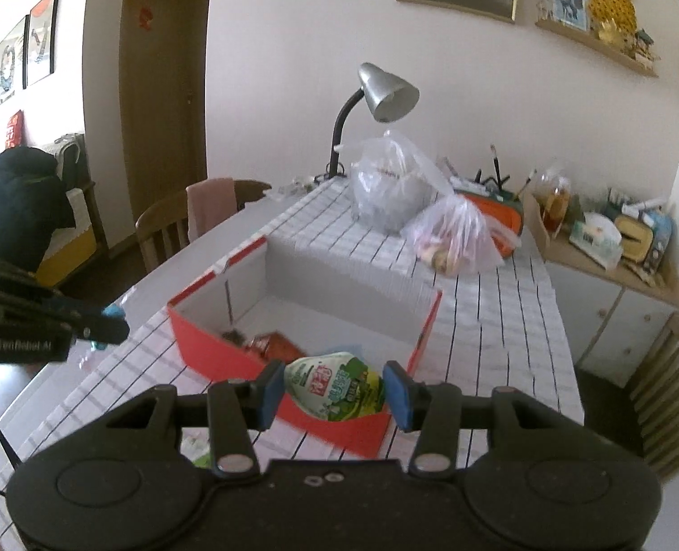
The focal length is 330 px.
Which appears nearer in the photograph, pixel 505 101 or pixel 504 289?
pixel 504 289

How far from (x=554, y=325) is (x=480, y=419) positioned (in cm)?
59.0

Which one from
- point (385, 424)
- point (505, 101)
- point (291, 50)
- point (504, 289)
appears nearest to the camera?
point (385, 424)

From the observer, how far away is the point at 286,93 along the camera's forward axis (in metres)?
1.065

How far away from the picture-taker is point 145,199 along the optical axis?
7.062ft

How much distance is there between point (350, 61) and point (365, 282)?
0.866 meters

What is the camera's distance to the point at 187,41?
77.48 inches

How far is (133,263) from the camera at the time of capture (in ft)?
6.289

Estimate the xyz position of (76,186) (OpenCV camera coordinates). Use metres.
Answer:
(-1.571, -0.558, 1.495)

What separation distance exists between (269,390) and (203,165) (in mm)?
2950

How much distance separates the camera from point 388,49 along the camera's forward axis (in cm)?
89.0

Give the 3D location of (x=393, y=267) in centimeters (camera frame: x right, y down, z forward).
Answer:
(10.3, -1.5, 63.7)

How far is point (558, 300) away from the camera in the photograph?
2.534ft

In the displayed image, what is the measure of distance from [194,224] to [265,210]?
0.245 m

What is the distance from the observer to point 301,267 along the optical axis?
50.4 centimetres

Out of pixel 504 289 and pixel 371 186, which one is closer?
pixel 504 289

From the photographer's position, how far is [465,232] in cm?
60.5

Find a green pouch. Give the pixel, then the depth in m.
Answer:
[336, 388], 0.128 m
